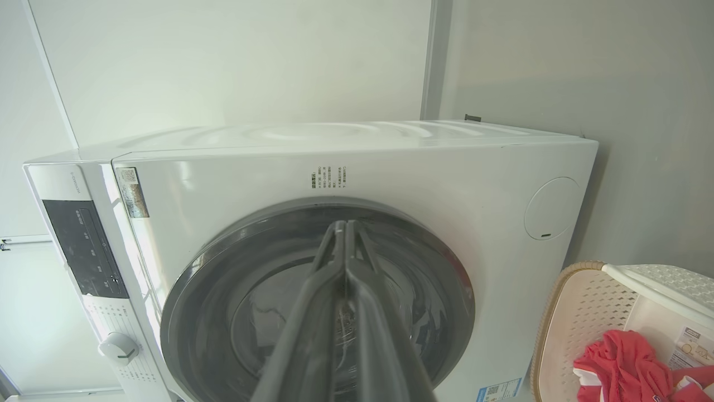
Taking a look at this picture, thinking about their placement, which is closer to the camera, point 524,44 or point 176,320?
point 176,320

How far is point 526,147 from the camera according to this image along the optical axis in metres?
0.403

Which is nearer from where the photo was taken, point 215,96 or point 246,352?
point 246,352

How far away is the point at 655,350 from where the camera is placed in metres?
0.362

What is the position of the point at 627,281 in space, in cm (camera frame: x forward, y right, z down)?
(27.4, 27.7, 6.1)

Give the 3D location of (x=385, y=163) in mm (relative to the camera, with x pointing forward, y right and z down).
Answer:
(375, 38, -80)

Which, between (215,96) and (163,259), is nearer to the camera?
(163,259)

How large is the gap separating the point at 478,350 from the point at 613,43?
1.893 ft

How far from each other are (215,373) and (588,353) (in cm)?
59.3

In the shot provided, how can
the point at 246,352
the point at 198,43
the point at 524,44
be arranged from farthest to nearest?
1. the point at 198,43
2. the point at 524,44
3. the point at 246,352

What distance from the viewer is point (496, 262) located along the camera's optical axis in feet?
1.549

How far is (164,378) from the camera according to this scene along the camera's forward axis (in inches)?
19.39

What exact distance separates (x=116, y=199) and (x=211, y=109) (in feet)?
2.044

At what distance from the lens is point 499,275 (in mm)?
485

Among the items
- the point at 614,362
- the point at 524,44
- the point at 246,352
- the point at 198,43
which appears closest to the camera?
the point at 614,362

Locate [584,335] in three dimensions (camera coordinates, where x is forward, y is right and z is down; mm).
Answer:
(416, 350, 174)

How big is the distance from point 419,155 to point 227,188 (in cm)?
26.0

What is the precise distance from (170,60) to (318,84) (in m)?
0.430

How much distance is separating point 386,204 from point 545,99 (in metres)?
0.441

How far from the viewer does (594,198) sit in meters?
0.465

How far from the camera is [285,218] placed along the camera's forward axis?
359 millimetres

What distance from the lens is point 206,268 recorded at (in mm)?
369

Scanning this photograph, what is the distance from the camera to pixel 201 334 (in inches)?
16.18
